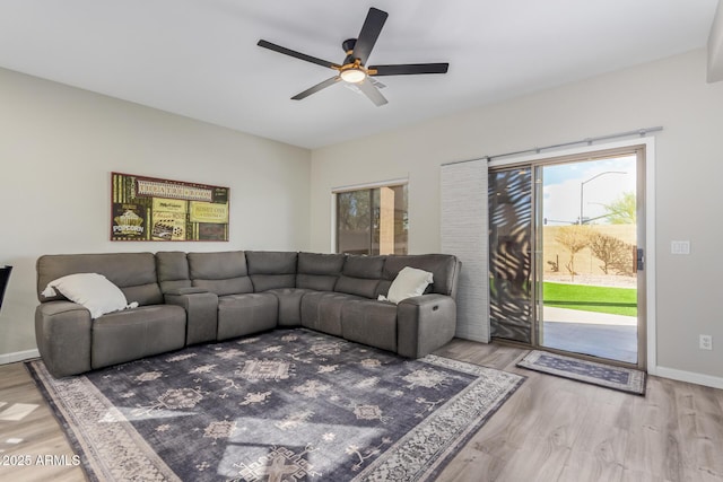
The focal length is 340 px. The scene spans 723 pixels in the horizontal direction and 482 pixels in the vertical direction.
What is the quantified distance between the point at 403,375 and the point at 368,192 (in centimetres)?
309

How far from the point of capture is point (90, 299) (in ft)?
9.68

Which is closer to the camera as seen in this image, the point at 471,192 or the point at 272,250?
the point at 471,192

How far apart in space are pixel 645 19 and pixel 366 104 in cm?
249

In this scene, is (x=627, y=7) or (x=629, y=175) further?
(x=629, y=175)

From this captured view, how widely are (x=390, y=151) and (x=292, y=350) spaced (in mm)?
3007

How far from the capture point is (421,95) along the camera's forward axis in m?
3.66

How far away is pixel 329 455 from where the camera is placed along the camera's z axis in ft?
5.83

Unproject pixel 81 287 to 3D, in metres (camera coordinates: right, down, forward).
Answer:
(-2.50, 0.41, 3.00)

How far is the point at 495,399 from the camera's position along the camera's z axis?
8.06 feet

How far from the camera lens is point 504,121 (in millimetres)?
3805

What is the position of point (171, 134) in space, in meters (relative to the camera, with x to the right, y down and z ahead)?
(-2.40, -1.34, 4.23)

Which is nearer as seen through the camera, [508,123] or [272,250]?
[508,123]

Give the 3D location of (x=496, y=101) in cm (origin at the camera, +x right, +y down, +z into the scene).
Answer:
(153, -159, 382)

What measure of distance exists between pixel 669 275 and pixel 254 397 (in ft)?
11.5

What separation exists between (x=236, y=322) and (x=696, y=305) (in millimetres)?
4289

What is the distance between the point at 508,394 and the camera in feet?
8.31

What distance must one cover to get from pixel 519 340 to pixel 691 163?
223 cm

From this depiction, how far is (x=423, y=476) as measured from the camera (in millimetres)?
1636

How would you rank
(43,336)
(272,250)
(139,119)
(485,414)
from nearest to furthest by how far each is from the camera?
(485,414) → (43,336) → (139,119) → (272,250)

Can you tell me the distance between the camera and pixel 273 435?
1946 mm

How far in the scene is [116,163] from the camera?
3.80 meters

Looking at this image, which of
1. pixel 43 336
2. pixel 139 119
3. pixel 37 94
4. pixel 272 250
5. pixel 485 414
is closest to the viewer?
pixel 485 414
